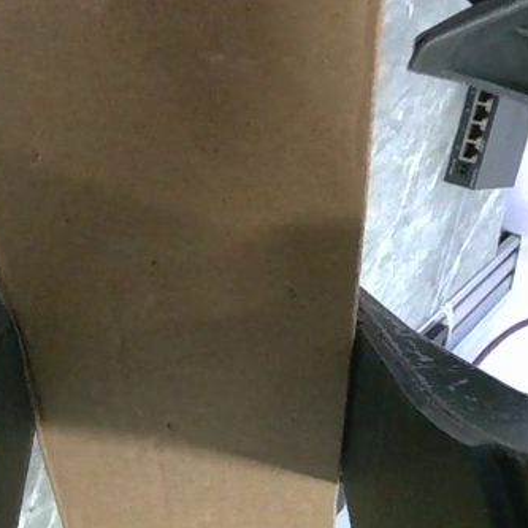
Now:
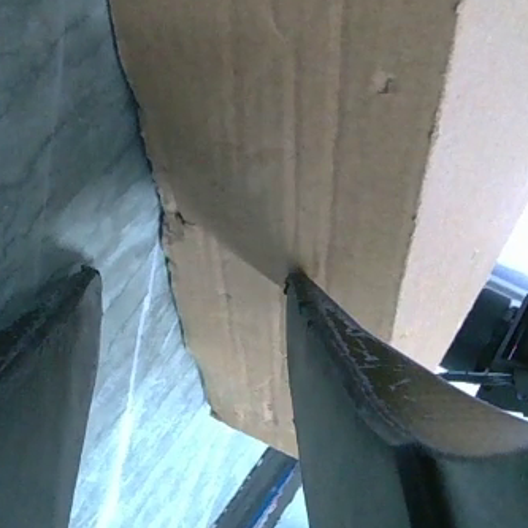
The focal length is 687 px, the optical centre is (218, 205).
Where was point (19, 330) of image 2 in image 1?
on the gripper
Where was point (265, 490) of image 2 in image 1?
hidden
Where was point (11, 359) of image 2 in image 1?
on the gripper
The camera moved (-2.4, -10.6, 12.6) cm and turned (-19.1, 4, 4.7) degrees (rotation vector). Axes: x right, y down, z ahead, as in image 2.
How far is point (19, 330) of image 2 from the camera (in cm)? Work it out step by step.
In image 1: it moves with the camera, so can't triangulate
Estimated depth ≈ 10.6 cm
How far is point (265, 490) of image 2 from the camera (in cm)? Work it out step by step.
In image 1: hidden, so can't triangulate
Estimated depth ≈ 38.0 cm
